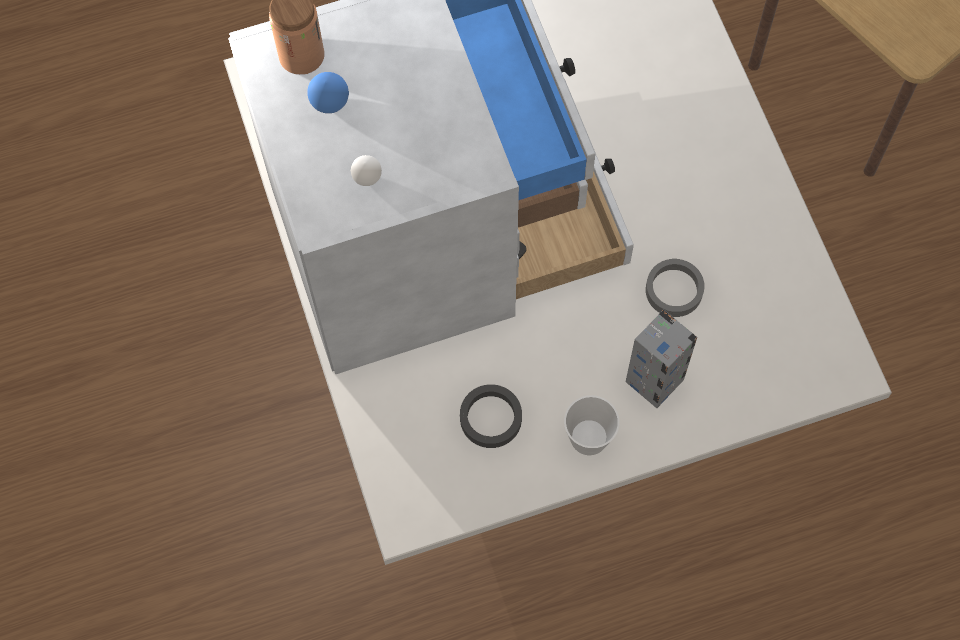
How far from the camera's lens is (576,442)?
8.381 feet

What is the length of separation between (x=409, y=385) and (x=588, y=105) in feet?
1.978

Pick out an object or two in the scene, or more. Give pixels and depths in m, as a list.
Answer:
- cup [591,424]: 2.646 m
- ball [366,170]: 2.238 m

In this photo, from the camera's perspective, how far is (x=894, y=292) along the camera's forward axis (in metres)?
3.699

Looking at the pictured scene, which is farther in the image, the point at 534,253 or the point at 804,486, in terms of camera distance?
the point at 804,486

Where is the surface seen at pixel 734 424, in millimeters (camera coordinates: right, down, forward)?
(412, 169, 2648)

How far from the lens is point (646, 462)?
2.626 metres

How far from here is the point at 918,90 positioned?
389.1 centimetres

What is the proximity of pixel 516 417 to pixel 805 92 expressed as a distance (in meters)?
1.610

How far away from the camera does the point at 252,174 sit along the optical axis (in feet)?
12.551

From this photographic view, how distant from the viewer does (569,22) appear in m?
2.931

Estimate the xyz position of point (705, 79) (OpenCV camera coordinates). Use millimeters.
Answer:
(398, -425, 2885)

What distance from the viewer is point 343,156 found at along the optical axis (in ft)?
7.520

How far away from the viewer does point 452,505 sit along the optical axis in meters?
2.603

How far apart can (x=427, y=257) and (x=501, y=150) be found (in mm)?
203

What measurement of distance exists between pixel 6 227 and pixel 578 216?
1618 millimetres

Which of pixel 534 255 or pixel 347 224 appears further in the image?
pixel 534 255

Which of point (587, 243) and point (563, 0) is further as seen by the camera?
point (563, 0)
